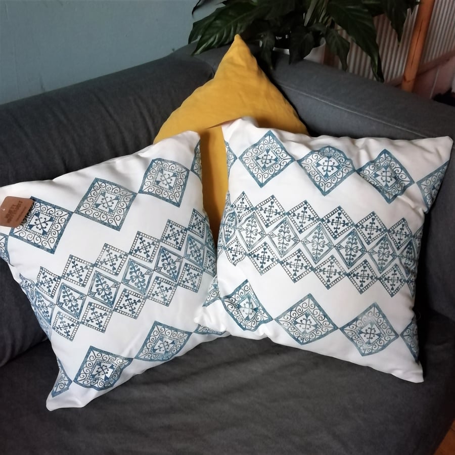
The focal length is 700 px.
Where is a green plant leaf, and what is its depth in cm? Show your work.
Location: (225, 26)
Edge pixels: (193, 52), (253, 4)
Apparent size = √((253 - 193)² + (52 - 4)²) = 77 px
Physical size ≈ 18.2 cm
Depth = focal length × physical size / apparent size = 700 × 18.2 / 77 = 165.5 cm
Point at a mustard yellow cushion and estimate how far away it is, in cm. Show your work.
Location: (227, 106)
Edge pixels: (215, 241), (253, 57)
Apparent size = √((253 - 215)² + (241 - 57)²) = 188 px
Physical size ≈ 40.5 cm
Depth = focal length × physical size / apparent size = 700 × 40.5 / 188 = 150.8 cm
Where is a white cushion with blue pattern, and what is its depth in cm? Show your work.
Location: (325, 243)
Edge pixels: (321, 136), (331, 355)
Apparent size = √((331 - 321)² + (355 - 136)²) = 219 px
Physical size ≈ 41.2 cm
Depth = focal length × physical size / apparent size = 700 × 41.2 / 219 = 131.7 cm
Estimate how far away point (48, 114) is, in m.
1.423
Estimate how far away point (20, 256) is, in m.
1.276
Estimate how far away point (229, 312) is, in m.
1.349
